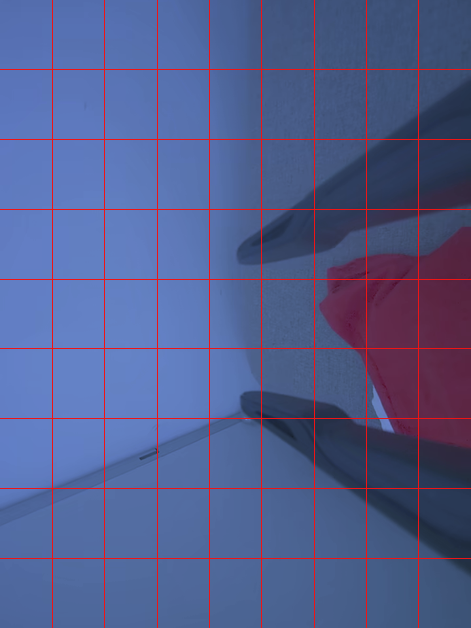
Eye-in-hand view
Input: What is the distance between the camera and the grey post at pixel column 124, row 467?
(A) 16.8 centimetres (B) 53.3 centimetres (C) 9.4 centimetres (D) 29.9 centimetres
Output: (B) 53.3 centimetres
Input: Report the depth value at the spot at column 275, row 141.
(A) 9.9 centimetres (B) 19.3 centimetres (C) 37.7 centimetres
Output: (C) 37.7 centimetres
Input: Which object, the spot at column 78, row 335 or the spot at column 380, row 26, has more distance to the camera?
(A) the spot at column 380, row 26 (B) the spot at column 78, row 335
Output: (B) the spot at column 78, row 335
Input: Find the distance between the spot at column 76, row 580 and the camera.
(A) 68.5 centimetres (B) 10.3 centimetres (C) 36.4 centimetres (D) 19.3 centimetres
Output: (C) 36.4 centimetres
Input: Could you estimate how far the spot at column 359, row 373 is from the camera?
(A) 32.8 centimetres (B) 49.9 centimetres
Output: (A) 32.8 centimetres
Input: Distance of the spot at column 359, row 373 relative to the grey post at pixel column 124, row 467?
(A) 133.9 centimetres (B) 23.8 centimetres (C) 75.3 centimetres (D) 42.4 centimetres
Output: (D) 42.4 centimetres
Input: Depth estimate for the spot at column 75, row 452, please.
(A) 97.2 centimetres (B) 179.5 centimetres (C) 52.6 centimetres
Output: (C) 52.6 centimetres
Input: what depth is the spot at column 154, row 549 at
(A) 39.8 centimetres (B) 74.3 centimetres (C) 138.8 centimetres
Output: (A) 39.8 centimetres
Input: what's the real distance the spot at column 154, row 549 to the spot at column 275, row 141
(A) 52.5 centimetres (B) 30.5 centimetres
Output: (A) 52.5 centimetres
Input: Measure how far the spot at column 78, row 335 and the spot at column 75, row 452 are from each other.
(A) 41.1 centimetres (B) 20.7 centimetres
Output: (B) 20.7 centimetres
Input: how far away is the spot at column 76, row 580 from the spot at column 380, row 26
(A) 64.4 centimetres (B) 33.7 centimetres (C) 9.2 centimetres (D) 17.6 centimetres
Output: (A) 64.4 centimetres
